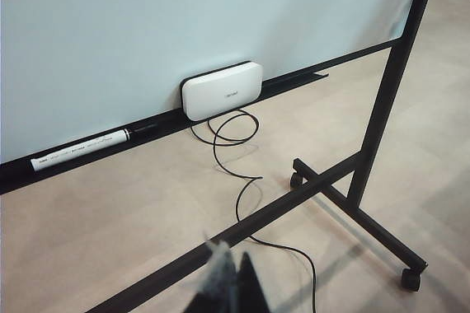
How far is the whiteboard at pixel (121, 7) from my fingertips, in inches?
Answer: 15.0 inches in a straight line.
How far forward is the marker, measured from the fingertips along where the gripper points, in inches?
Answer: Still 13.0 inches.
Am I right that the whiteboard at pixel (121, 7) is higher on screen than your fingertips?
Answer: Yes.
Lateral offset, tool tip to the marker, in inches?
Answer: Roughly 7.2 inches to the left for the marker.
